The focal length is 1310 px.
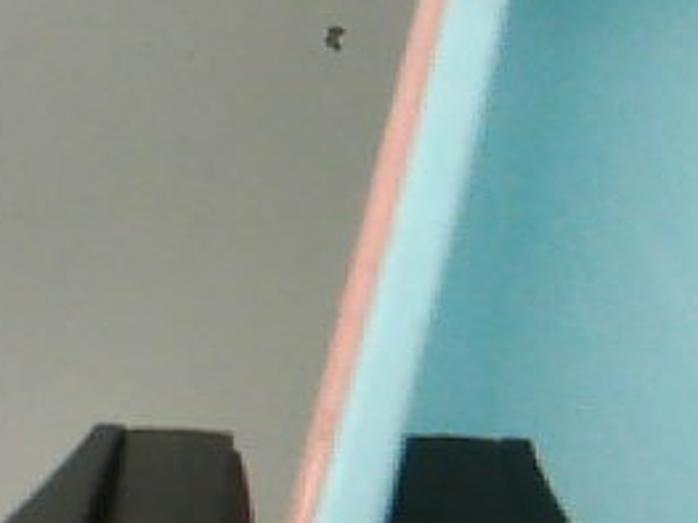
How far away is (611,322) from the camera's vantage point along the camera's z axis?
0.646ft

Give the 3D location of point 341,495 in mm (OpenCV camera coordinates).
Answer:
(-1, 17, 94)

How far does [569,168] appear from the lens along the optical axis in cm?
20.3

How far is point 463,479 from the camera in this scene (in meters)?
0.10

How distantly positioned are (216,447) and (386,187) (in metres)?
0.03

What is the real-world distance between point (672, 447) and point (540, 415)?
0.02m

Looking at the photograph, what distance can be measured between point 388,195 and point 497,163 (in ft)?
0.33

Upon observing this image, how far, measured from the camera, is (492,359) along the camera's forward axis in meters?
0.20

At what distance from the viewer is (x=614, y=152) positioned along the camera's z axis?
201 mm

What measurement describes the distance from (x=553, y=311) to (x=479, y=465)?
0.10 meters

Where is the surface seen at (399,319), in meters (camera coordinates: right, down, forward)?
(0.004, 0.005, 0.103)

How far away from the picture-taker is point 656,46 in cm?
20.3

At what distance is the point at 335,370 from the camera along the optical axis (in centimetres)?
10.6

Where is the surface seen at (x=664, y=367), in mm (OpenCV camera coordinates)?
(46, 15, 193)

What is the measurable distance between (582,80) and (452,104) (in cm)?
9.9

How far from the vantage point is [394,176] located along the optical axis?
0.11 meters

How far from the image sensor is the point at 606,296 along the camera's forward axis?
198 mm
